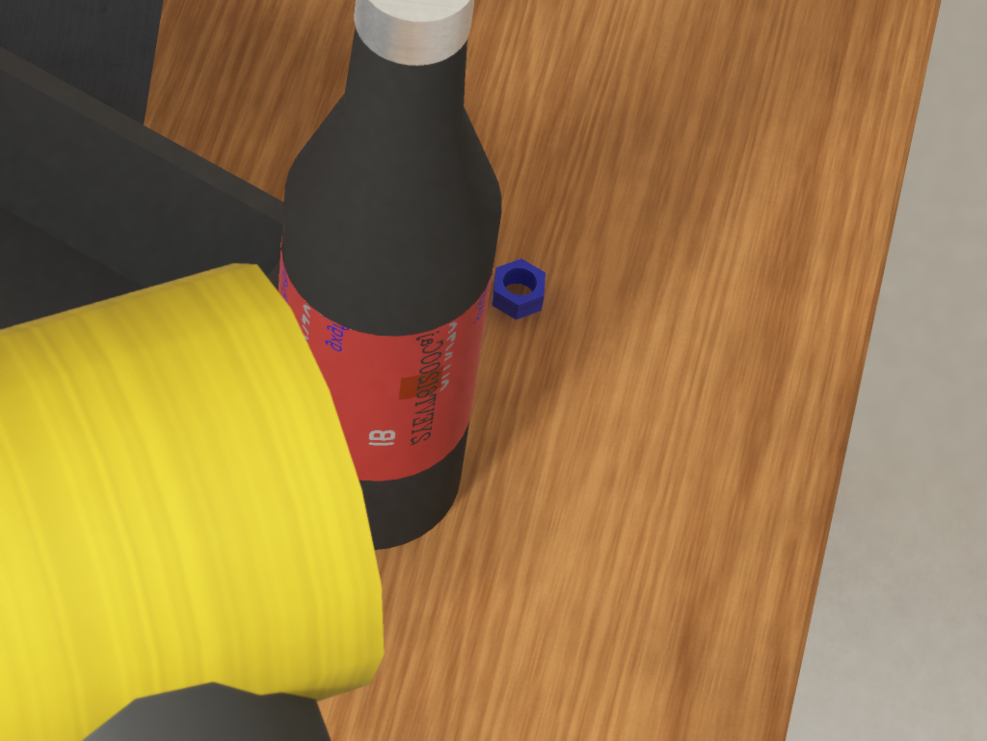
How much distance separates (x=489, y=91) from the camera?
3.592 ft

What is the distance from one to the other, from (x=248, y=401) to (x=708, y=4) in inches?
25.38

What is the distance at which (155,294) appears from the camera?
1.716 feet

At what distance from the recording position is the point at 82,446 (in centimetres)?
49.7

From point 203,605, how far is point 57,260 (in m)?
0.548

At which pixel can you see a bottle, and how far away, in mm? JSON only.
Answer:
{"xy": [397, 259], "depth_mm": 871}

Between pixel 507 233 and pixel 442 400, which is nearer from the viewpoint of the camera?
pixel 442 400

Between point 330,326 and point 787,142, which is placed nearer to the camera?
point 330,326

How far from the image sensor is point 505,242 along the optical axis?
106.0 centimetres

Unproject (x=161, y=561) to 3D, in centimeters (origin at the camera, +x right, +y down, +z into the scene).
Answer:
(-5.1, 2.9, 49.7)

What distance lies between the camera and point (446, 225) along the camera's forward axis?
0.869 metres

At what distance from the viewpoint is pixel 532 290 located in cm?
105.0

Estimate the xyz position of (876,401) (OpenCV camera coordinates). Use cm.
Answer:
(23.0, 1.9, 195.2)

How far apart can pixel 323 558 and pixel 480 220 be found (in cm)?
38.1

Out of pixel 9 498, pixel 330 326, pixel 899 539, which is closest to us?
pixel 9 498

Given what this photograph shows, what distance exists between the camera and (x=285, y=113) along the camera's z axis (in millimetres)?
1082

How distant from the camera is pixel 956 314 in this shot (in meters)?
1.994

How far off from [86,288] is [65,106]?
0.073 meters
